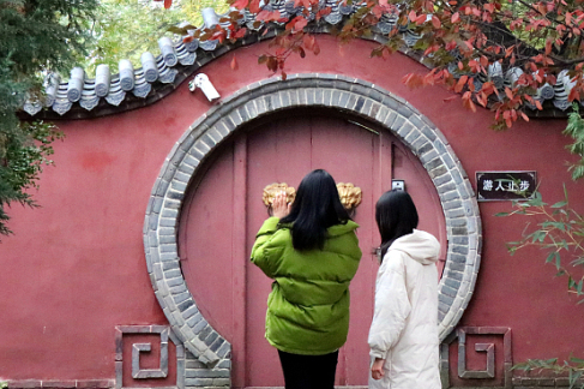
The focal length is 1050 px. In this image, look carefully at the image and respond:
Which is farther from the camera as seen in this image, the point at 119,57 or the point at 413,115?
the point at 119,57

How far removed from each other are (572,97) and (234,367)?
11.8 feet

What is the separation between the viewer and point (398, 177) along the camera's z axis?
26.5ft

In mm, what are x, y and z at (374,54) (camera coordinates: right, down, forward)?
(411, -696, 5197)

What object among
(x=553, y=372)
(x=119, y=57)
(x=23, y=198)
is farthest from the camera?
(x=119, y=57)

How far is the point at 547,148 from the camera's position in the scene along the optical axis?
787cm

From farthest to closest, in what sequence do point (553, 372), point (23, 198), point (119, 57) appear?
point (119, 57) → point (553, 372) → point (23, 198)

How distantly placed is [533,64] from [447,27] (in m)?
0.72

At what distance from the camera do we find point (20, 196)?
16.5 feet

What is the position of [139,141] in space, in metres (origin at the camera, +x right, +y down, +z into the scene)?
(-1.14, -0.40, 8.01)

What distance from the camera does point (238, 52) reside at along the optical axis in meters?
7.85

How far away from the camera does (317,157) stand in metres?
8.08

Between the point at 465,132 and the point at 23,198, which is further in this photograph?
the point at 465,132

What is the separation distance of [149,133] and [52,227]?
1.00m

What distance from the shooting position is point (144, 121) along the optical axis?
8.02 m

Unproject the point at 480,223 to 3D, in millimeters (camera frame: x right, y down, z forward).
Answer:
(1409, 222, 7802)

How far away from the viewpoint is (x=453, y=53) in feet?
19.9

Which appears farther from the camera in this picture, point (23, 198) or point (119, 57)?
point (119, 57)

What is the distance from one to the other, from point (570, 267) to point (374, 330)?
3.51 metres

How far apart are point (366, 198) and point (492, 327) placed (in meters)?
1.36

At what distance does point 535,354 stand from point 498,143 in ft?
5.30

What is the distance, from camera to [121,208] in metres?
8.03

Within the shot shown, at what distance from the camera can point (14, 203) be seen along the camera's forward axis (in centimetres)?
793
